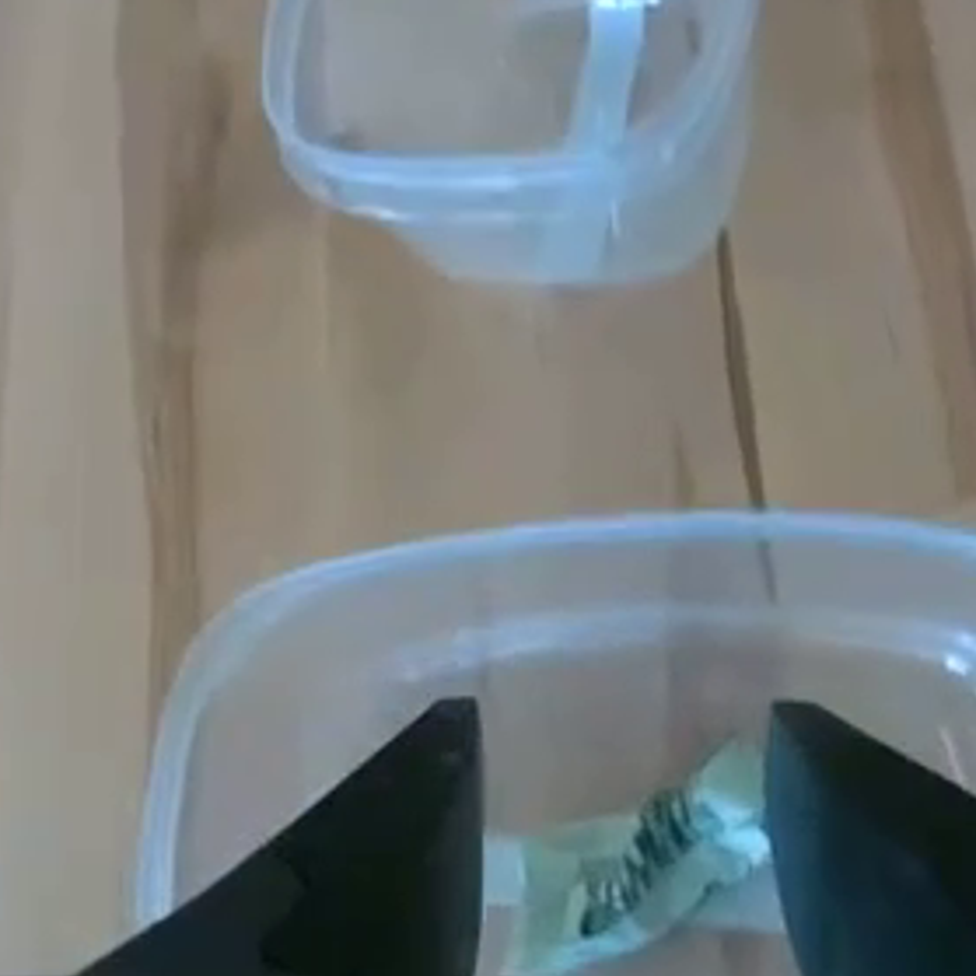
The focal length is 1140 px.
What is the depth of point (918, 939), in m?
0.073
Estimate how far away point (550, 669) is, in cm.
20.9
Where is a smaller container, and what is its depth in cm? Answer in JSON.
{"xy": [512, 89], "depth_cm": 24.6}
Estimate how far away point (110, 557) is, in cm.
24.9
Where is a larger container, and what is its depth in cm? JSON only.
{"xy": [659, 627], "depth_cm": 20.5}
